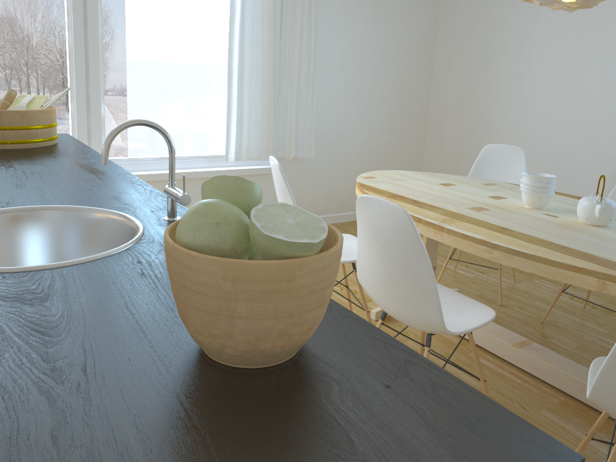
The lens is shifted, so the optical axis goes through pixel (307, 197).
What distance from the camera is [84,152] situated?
1.93 metres

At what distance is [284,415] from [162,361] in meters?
0.16

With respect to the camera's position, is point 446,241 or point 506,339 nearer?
point 446,241

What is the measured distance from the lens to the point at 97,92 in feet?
11.3

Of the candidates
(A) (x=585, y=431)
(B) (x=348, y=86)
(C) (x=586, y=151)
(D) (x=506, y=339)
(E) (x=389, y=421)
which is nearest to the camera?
(E) (x=389, y=421)

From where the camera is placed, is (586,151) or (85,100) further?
(586,151)

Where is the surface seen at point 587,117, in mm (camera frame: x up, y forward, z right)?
(576, 3840, 2015)

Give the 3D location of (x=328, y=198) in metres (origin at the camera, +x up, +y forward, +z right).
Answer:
(-0.01, 4.64, 0.18)

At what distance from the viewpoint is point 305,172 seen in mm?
4444

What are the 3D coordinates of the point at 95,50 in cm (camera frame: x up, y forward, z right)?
(94, 340, -135)

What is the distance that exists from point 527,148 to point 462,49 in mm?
1092

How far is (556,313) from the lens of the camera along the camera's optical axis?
311cm

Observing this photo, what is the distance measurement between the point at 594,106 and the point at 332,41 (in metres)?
2.01

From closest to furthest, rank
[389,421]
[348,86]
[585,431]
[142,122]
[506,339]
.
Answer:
1. [389,421]
2. [142,122]
3. [585,431]
4. [506,339]
5. [348,86]

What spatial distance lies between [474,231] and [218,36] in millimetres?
2592

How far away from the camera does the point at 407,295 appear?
1.74m

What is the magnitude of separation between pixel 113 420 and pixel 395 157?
15.2 feet

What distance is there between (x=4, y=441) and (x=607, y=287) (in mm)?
1695

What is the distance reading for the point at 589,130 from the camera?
383cm

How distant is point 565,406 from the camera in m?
2.20

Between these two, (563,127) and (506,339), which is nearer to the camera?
(506,339)

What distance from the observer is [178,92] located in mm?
3790

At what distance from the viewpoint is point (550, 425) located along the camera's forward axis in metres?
2.07
